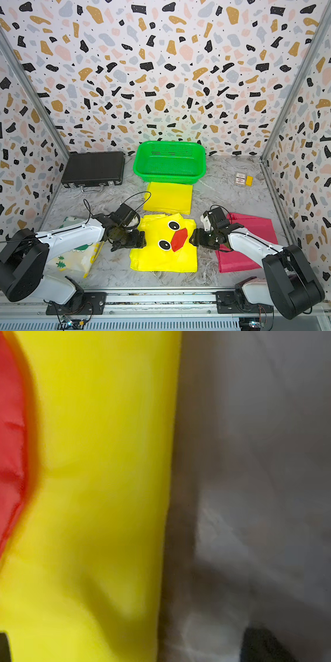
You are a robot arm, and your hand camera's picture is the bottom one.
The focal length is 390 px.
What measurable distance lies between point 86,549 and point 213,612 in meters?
0.036

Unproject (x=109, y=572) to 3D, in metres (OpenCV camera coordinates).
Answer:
(-0.015, 0.018, 0.106)

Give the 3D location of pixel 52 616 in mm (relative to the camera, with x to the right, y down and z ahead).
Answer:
(-33, 31, 117)

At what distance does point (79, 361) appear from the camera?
0.088 m

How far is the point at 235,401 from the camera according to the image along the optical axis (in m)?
0.087

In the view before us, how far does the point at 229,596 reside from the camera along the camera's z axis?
10.4 centimetres

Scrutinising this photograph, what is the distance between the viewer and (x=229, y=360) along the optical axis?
84mm

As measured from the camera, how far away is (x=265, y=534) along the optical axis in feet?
0.311

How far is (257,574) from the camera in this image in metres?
0.099

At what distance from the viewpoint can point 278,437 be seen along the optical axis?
86 mm

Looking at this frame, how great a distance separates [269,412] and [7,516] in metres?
0.073

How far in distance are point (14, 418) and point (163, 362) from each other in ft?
0.143

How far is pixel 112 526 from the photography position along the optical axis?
0.331ft

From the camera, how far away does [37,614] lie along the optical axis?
0.390ft

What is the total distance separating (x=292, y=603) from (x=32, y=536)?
0.223ft

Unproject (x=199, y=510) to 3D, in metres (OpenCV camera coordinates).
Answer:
(0.008, 0.002, 0.100)

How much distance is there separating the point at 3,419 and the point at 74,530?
1.32 inches

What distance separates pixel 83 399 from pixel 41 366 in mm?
14
